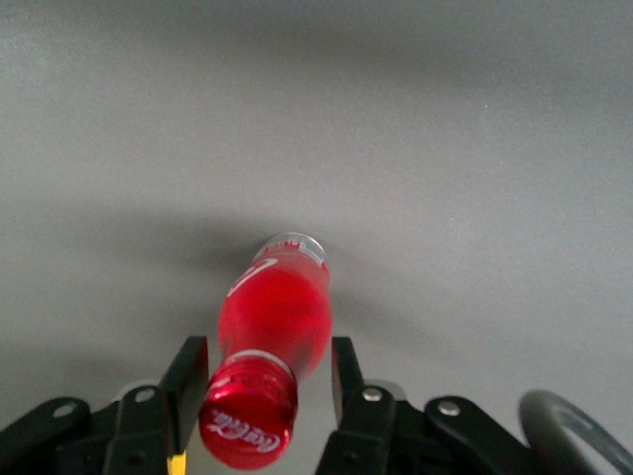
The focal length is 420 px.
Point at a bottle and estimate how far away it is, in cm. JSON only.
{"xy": [276, 317], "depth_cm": 14.7}
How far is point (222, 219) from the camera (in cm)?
28.3
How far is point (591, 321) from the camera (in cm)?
27.8
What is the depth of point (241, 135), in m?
0.275
